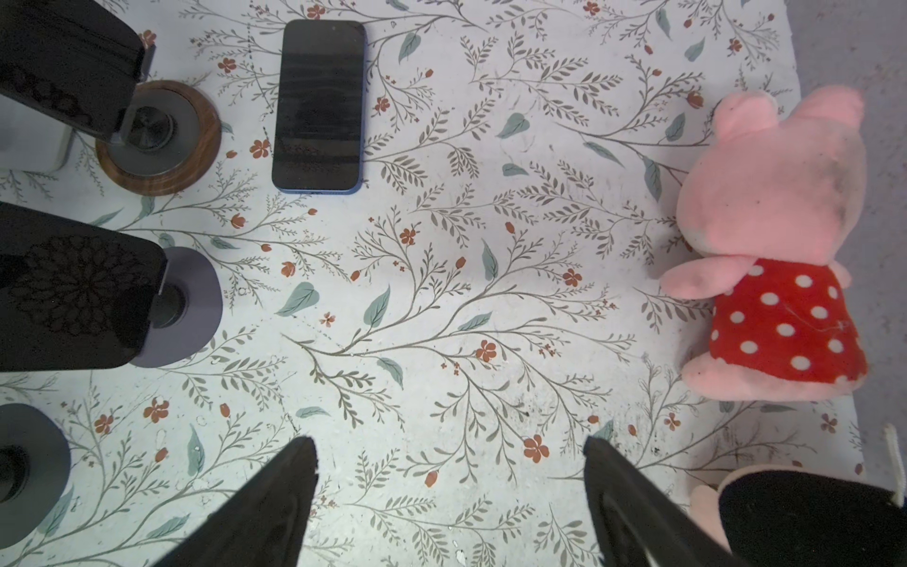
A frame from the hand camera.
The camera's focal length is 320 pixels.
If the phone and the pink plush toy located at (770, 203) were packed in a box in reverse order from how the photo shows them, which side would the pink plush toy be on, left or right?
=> left
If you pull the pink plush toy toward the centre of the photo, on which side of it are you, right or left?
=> left
